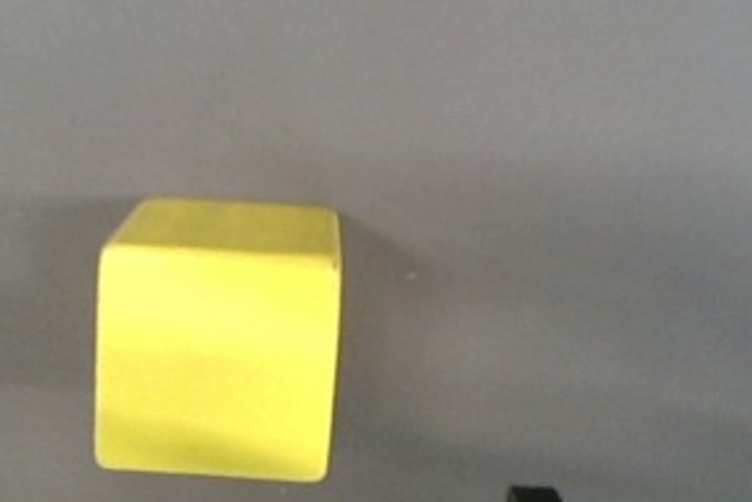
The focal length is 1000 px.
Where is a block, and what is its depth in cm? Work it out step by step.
Position in the image: (220, 335)
Opposite edges: (97, 330), (341, 347)
Size in pixels = √((341 − 97)² + (347 − 330)²) = 245 px
Physical size ≈ 5.0 cm
Distance from the camera = focal length × physical size ÷ size in pixels = 1000 × 5.0 ÷ 245 = 20.4 cm
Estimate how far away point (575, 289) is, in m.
0.250
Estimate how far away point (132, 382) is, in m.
0.206
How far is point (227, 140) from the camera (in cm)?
24.6
